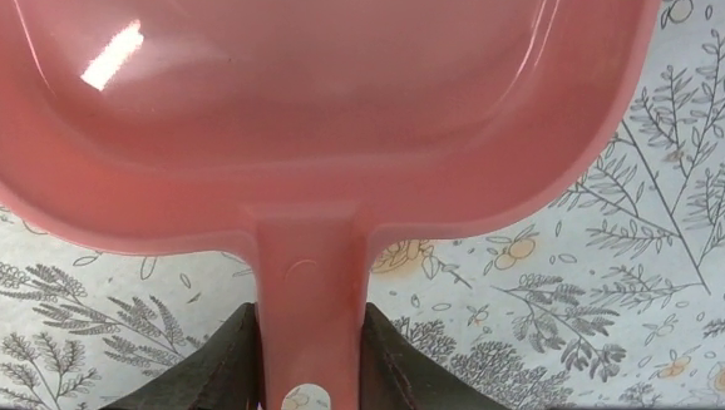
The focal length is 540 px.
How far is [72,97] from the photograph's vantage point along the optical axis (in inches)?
4.77

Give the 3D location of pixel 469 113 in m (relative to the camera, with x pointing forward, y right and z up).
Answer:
(0.143, 0.027, 0.023)

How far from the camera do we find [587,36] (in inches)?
5.07

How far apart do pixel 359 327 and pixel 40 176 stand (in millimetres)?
78

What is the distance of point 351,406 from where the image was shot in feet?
0.441

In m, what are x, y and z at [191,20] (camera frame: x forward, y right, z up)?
(0.124, -0.039, 0.042)

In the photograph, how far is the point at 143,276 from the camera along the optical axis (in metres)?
0.172

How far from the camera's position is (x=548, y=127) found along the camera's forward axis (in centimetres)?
13.3

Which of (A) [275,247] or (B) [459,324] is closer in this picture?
(A) [275,247]

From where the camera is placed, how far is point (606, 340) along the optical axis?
0.829 ft

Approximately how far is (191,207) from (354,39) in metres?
0.056

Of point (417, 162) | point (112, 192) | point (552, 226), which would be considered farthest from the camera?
point (552, 226)

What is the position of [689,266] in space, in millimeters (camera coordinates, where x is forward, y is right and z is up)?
(230, 132, -25)

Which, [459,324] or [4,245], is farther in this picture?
[459,324]

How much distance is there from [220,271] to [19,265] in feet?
0.205

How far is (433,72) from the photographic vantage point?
0.139 meters

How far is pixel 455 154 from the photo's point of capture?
0.141 meters

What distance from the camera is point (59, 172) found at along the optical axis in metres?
0.112

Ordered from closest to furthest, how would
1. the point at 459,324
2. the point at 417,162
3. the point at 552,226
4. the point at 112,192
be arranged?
the point at 112,192, the point at 417,162, the point at 552,226, the point at 459,324

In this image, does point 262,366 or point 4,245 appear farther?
point 4,245

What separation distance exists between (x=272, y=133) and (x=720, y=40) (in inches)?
5.07

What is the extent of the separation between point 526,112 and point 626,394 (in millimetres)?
219

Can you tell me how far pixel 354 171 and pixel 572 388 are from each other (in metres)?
0.202
